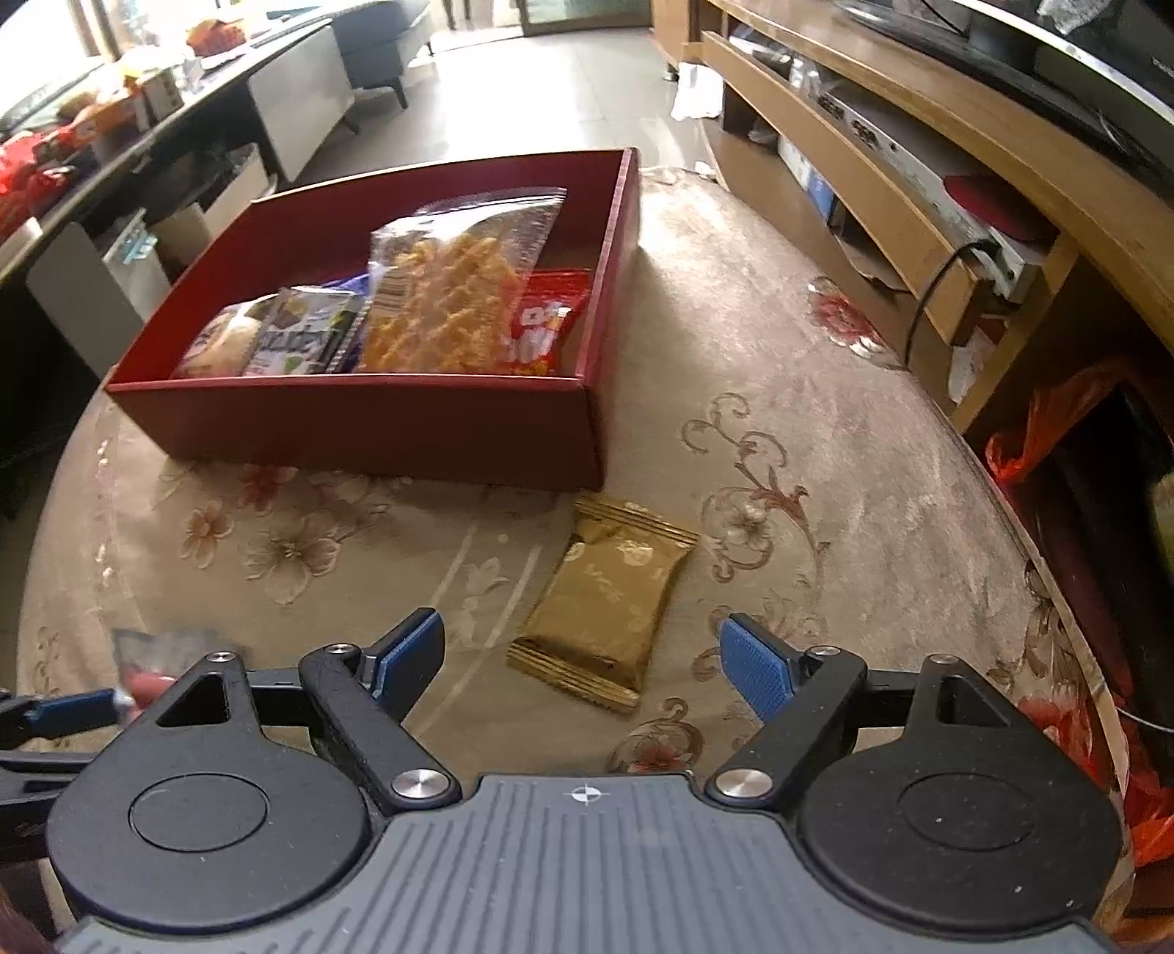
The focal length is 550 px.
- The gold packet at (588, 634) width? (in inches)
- My estimate is 1.7in.
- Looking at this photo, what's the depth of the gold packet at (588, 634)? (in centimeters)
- It's 19.4cm away.
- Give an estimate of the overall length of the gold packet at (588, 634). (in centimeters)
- It comes to about 7.6cm.
